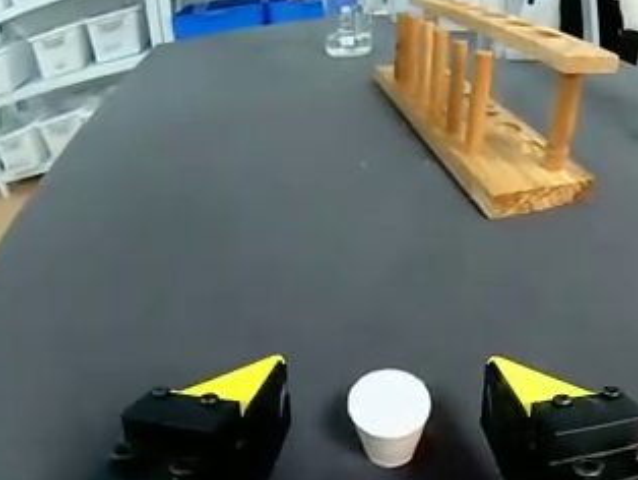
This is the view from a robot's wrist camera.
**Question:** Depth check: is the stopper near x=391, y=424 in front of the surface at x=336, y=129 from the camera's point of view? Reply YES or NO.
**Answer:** YES

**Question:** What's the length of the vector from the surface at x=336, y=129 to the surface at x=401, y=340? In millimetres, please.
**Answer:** about 198 mm

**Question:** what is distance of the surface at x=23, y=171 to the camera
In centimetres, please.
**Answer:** about 193.5 cm

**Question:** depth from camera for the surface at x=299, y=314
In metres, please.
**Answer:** about 0.169 m

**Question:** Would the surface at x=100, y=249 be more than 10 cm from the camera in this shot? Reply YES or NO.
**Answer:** YES

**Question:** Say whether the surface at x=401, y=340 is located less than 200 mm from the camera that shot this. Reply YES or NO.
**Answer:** YES

